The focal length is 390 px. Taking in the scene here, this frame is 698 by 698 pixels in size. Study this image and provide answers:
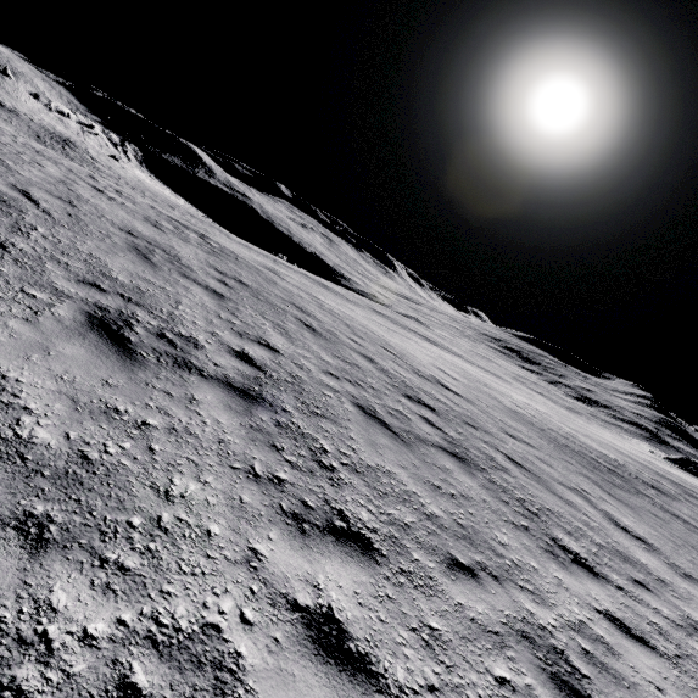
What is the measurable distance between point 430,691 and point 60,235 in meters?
7.80

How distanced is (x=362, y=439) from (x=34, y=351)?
3.94 m

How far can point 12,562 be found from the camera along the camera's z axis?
1.98 m

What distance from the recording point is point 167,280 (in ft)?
24.0

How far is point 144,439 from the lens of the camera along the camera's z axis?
3.27 m

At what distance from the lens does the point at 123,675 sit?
5.94 feet

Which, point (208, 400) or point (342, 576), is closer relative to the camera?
point (342, 576)

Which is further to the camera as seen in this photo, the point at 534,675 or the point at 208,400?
the point at 208,400

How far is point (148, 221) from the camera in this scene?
11.2 m

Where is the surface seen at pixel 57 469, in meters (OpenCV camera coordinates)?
(-1.97, 0.81, 2.59)

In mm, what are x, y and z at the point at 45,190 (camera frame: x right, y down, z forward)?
(-6585, -3428, 8186)

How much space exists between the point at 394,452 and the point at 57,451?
4167 millimetres

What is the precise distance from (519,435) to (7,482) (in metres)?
11.8

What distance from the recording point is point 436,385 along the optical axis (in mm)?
11948

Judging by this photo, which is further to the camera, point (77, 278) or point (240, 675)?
point (77, 278)

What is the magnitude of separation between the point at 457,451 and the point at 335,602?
498 cm

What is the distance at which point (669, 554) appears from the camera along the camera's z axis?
8.44m

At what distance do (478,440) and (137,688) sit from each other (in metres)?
7.94

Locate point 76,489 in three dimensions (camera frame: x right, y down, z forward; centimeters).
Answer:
(-180, 93, 253)

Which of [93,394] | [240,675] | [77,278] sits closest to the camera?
[240,675]

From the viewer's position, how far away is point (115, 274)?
6179 millimetres

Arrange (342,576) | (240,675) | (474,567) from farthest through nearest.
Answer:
(474,567) → (342,576) → (240,675)

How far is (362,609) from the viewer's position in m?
2.90
